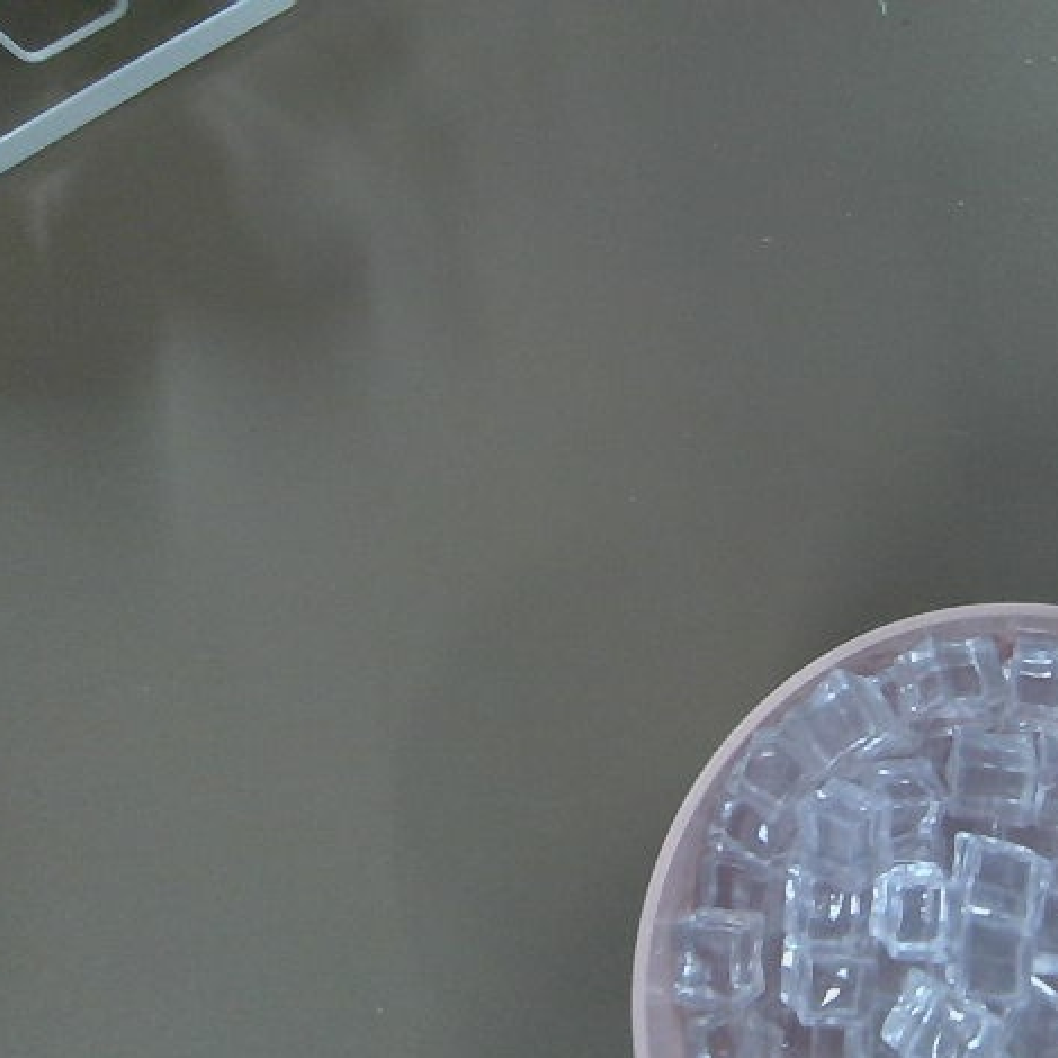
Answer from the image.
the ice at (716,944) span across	1 in
